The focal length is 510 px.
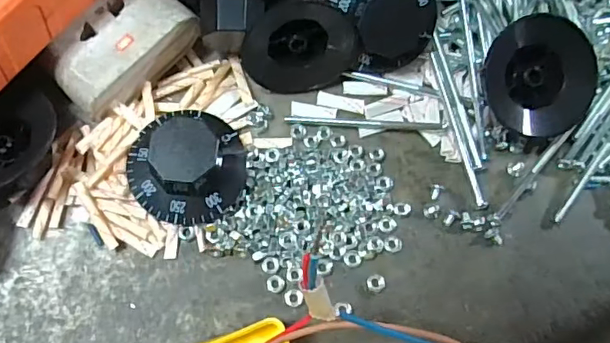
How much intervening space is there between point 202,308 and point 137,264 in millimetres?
32

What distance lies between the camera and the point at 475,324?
213mm

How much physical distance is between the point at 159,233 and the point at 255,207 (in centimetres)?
4.0

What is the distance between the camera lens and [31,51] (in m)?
0.192

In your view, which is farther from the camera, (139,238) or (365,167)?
(365,167)

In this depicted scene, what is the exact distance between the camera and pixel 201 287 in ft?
0.679

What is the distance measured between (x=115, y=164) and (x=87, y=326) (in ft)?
0.210

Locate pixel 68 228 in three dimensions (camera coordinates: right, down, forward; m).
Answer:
(-0.099, 0.024, 0.207)

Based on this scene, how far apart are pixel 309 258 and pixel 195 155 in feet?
0.206

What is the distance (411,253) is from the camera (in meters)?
0.219

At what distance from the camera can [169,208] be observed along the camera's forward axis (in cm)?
20.3

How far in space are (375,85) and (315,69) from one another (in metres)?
0.030

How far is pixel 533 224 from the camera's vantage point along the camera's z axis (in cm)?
23.0

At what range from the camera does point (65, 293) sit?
19.9 cm

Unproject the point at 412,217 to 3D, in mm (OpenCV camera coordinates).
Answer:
(45, 19, 224)

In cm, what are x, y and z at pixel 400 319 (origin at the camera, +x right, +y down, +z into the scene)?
(3.7, 5.8, 21.0)

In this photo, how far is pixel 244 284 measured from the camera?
20.9cm

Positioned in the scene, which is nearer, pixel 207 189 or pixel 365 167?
pixel 207 189

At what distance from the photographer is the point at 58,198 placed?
0.679 feet

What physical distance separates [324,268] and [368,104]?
0.253 ft

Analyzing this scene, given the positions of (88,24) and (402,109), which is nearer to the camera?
(88,24)
